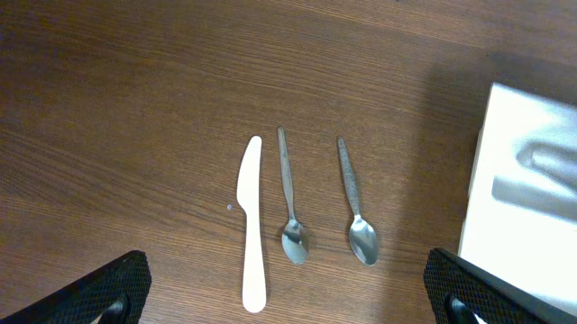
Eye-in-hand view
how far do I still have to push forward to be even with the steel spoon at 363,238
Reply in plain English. 0.163 metres.
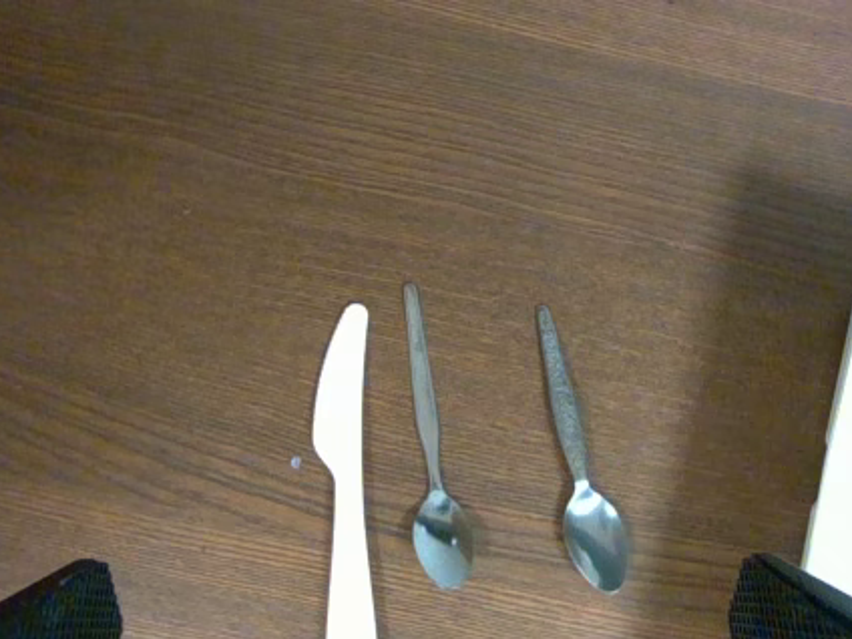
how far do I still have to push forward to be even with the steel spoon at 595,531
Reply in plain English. 0.163 metres.
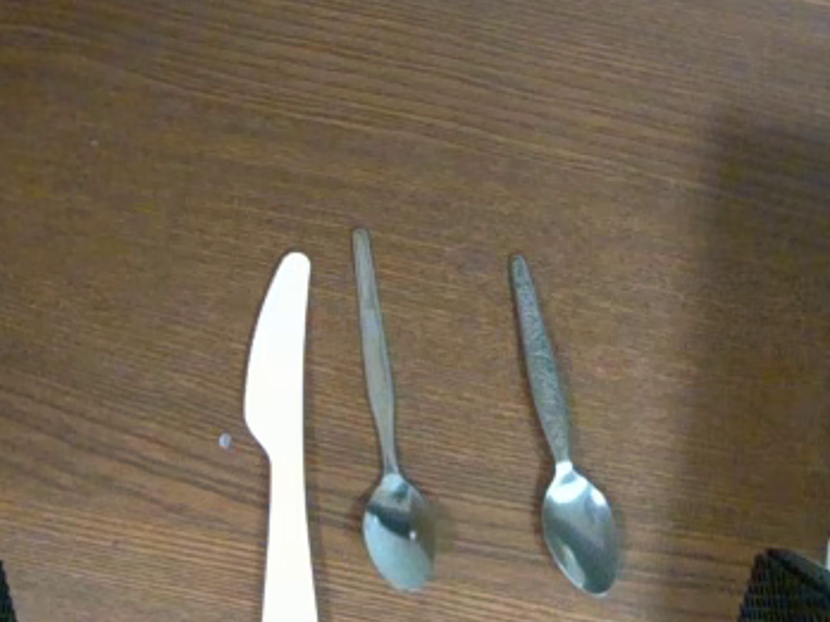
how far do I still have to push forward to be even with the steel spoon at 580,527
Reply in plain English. 0.162 metres.
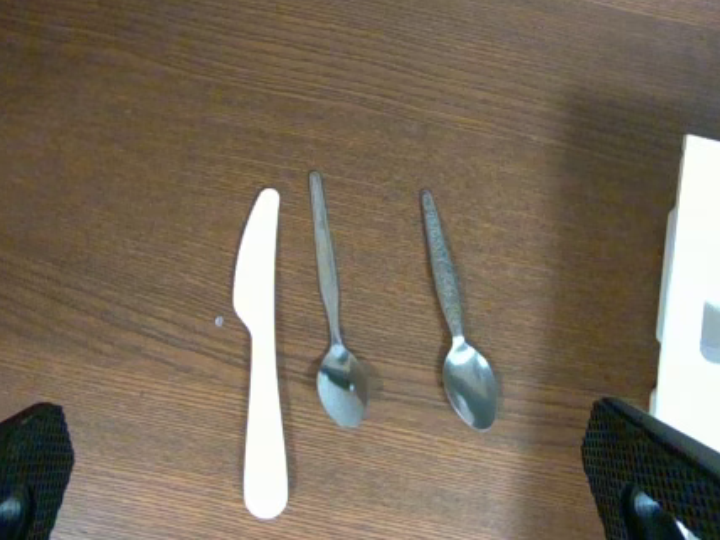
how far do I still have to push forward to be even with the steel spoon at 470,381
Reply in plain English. 0.162 metres.
